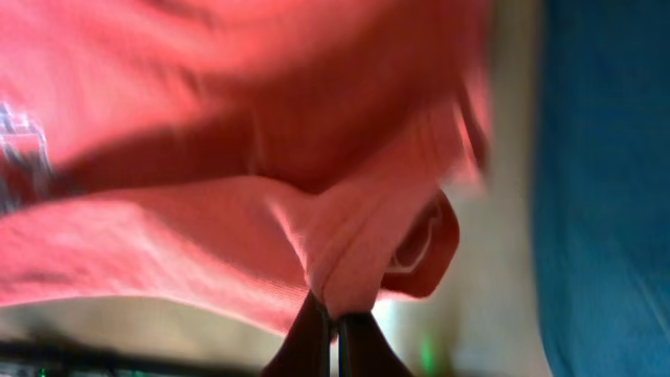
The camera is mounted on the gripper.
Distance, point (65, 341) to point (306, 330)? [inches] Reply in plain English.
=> From point (65, 341) to point (306, 330) it is 22.0 in.
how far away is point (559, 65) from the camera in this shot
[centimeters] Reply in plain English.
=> Point (559, 65) sits 14.5 cm from the camera.
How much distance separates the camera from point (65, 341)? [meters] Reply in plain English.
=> The z-distance from the camera to point (65, 341) is 0.456 m.
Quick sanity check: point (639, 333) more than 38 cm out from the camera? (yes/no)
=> no
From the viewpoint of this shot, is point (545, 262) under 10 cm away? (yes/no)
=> no
